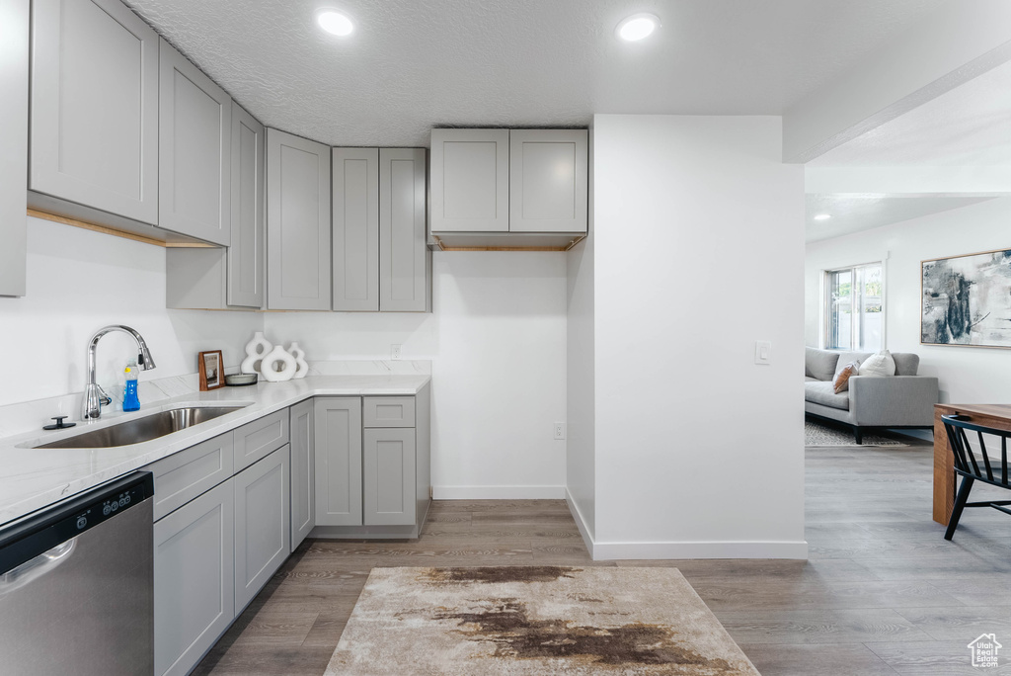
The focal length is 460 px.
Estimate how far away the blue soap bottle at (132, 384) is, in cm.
189.8
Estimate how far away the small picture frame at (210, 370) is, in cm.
256.4
